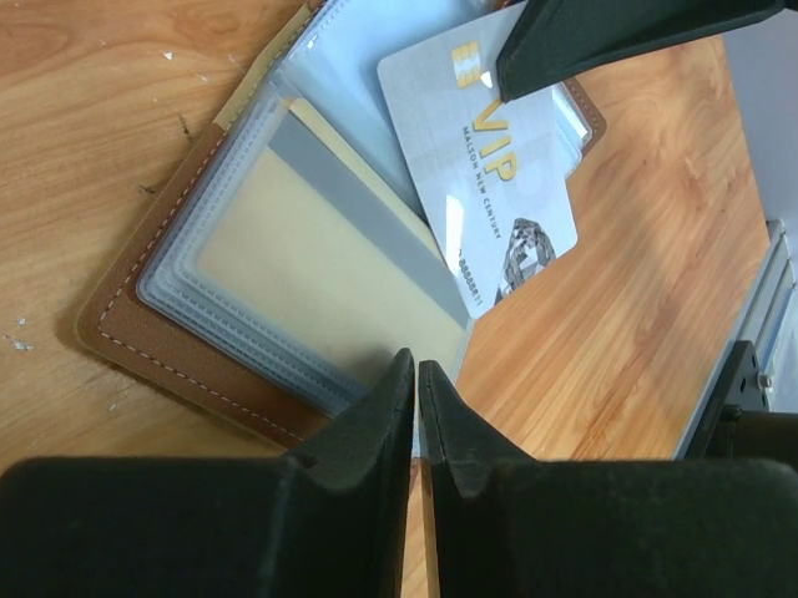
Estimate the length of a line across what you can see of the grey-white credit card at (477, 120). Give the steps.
Actual size ≈ 8.1 cm
Edges: (445, 32), (534, 273)
Apparent size = √((534 - 445)² + (273 - 32)²) = 257 px
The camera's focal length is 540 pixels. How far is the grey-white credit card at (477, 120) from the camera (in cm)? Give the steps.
Distance = focal length × actual size / apparent size = 540 × 8.1 / 257 = 17.0 cm
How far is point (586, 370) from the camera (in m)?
0.246
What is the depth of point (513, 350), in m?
0.209
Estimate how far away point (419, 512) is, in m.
0.165
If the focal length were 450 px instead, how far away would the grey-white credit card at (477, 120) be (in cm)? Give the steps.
Distance = focal length × actual size / apparent size = 450 × 8.1 / 257 = 14.2 cm
